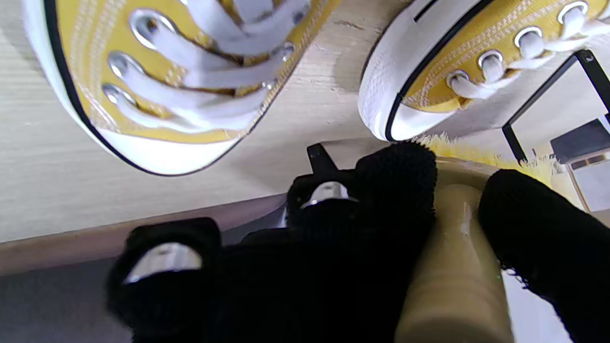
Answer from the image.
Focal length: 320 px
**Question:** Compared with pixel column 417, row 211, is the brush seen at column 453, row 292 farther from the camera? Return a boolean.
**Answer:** False

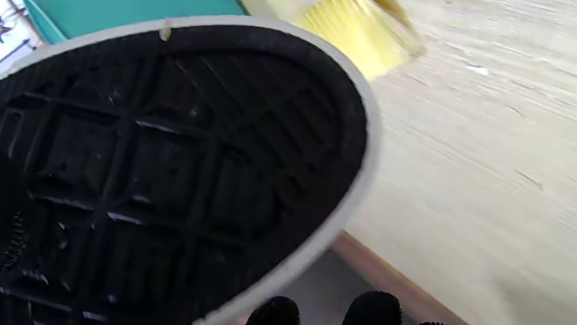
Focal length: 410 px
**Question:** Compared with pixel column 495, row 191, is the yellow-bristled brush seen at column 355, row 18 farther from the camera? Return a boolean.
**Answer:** False

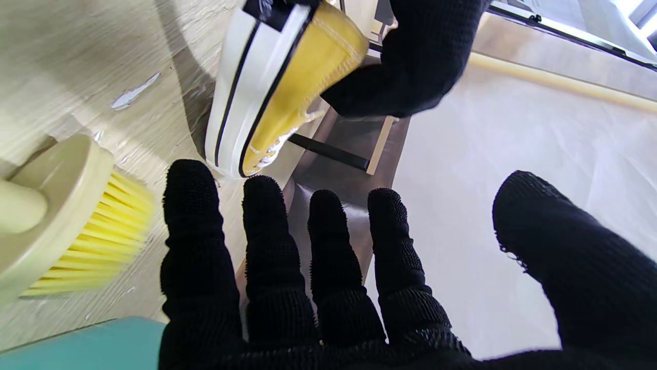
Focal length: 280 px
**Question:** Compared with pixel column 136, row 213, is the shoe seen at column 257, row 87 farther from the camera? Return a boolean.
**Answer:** False

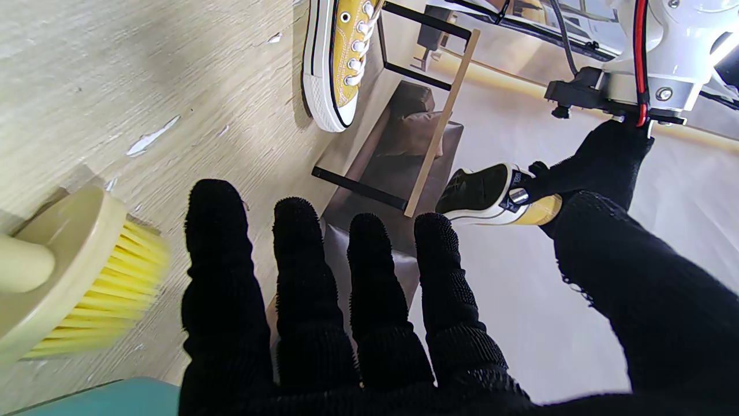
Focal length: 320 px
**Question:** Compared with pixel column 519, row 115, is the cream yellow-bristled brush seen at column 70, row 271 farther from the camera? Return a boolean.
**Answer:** False

